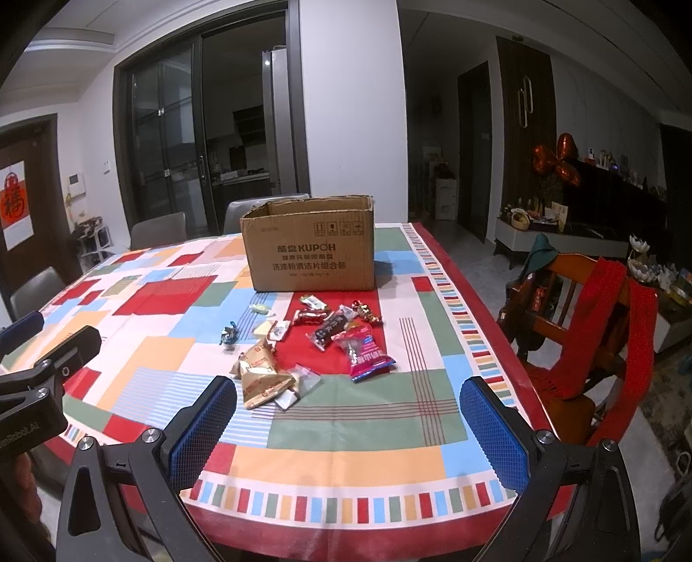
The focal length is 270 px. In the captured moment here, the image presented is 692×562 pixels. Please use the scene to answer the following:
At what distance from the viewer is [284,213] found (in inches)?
22.85

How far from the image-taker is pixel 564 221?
1956 millimetres

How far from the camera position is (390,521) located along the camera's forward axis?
0.512 feet

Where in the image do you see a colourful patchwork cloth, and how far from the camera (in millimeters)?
(362, 416), 262 millimeters

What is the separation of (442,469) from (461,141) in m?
3.725

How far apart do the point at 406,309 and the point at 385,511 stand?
0.316m

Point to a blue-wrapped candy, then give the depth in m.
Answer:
[228, 334], 0.374 m

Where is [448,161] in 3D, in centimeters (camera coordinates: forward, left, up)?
(340.8, -143.3, 170.7)

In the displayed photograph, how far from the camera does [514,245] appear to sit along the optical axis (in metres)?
2.054

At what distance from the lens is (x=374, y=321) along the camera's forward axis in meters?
0.403

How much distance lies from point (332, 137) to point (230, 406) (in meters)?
1.622

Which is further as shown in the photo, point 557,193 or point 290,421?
point 557,193

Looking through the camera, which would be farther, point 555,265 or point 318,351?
point 555,265

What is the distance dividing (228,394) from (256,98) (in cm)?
407.6

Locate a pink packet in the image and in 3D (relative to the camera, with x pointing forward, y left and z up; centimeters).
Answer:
[366,354], at (32.1, -2.4, -8.8)

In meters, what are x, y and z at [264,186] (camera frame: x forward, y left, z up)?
(3.441, 1.110, 1.296)

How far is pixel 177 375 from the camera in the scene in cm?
31.7

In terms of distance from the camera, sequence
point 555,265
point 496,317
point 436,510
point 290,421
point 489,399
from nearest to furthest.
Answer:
1. point 489,399
2. point 436,510
3. point 290,421
4. point 555,265
5. point 496,317

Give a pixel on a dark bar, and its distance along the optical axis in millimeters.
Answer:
(328,330), 377 millimeters

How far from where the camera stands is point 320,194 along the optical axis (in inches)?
63.39

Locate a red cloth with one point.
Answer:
(600, 319)

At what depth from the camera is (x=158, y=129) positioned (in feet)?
4.750
